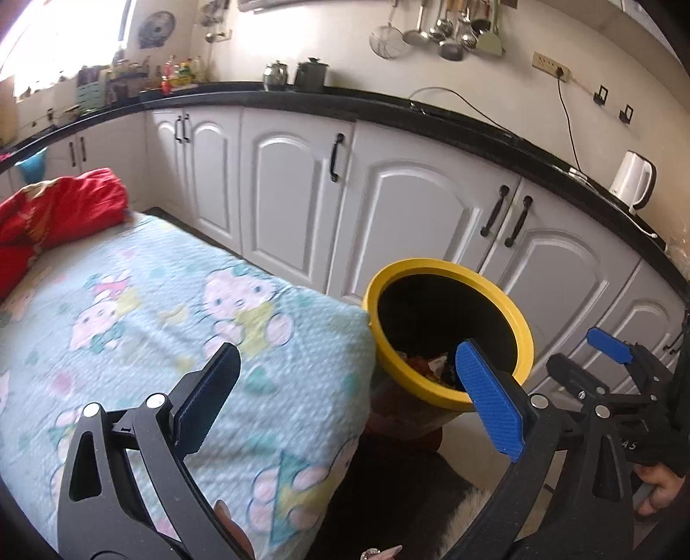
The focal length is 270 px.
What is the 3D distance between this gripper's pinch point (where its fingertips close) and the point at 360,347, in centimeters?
11.1

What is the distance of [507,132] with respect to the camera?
0.762 meters

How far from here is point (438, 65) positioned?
2.522 ft

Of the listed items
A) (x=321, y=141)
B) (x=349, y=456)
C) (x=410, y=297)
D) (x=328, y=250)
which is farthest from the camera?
(x=328, y=250)

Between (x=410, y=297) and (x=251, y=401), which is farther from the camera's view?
(x=410, y=297)

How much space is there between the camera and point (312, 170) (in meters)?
0.674

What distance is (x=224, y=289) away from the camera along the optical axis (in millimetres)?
252

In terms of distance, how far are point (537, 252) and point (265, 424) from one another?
613mm

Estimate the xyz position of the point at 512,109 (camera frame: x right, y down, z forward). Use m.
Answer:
(0.649, -0.636, 0.724)

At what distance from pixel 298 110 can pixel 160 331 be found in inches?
24.52

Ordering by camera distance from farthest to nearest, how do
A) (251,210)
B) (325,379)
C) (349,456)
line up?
(251,210), (325,379), (349,456)

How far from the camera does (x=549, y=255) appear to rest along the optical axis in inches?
18.63

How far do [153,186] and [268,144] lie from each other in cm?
99.7

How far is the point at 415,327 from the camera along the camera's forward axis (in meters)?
0.507

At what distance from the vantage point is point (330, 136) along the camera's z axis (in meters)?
0.598

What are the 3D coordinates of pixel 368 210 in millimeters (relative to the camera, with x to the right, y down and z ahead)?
(61, -163, 656)

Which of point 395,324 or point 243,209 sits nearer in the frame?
point 395,324

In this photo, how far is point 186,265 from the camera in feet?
0.876

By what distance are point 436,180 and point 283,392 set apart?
0.523 meters

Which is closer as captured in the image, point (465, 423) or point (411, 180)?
point (411, 180)

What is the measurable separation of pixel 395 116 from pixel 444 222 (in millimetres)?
264

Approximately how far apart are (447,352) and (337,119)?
23.12 inches

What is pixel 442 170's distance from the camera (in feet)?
1.697

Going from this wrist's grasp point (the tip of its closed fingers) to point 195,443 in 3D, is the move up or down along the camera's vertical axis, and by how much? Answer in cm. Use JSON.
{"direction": "down", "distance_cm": 1.9}

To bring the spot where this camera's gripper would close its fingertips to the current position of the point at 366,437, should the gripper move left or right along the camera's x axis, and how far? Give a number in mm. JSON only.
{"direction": "right", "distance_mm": 26}

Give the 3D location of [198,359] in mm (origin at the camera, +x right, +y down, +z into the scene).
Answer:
(-121, 70, 188)

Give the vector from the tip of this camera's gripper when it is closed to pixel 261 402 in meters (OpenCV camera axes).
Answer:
(-0.061, 0.060, 0.043)
